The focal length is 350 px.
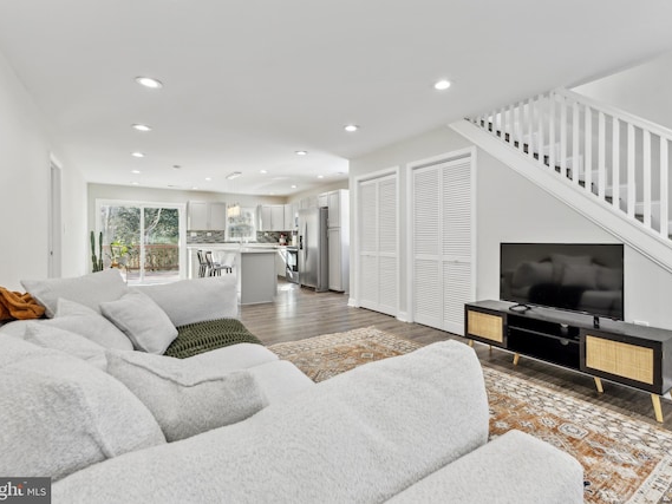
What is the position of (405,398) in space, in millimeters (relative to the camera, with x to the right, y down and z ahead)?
(143, 298, 711)

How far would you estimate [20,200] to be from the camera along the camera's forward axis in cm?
287

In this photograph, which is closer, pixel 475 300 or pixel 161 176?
pixel 475 300

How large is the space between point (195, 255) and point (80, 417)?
8911 millimetres

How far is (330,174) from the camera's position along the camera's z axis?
23.9ft

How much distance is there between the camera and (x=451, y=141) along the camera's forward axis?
4.07 meters

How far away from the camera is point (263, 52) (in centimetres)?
252

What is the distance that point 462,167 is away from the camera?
4.01m

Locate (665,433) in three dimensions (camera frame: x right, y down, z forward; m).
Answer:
(1.94, 1.07, 2.00)

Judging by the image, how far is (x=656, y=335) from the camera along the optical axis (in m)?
2.29

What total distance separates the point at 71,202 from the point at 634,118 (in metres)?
7.06

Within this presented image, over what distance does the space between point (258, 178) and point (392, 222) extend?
3.77 m

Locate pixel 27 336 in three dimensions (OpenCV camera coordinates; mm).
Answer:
(-1062, 293, 1248)

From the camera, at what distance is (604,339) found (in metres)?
2.42

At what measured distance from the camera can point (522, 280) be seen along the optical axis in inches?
126

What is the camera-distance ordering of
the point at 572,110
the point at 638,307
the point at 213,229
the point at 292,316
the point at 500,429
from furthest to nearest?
the point at 213,229
the point at 292,316
the point at 572,110
the point at 638,307
the point at 500,429

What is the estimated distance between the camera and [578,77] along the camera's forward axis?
289 centimetres

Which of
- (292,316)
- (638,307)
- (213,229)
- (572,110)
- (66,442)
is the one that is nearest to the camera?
(66,442)

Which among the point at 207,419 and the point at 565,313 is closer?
the point at 207,419

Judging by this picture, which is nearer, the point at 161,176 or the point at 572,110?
the point at 572,110

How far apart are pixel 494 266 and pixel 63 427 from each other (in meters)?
3.75

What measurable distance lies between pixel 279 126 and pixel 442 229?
91.2 inches

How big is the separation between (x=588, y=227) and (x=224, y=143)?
14.3 feet
